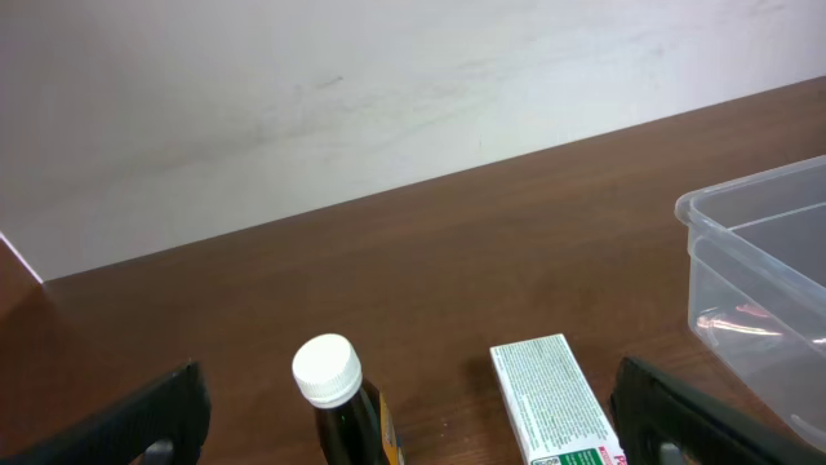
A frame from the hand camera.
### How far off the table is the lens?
9.9 inches

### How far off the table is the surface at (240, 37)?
10.0 inches

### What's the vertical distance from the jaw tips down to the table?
6.9 inches

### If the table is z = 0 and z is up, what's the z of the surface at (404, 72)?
6.3 inches

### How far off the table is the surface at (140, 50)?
10.7 inches

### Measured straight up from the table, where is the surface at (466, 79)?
5.1 inches

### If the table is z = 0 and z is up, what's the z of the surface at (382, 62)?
7.1 inches

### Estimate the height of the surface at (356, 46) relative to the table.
8.1 inches

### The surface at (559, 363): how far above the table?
1.0 inches

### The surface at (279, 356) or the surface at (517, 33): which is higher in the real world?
the surface at (517, 33)

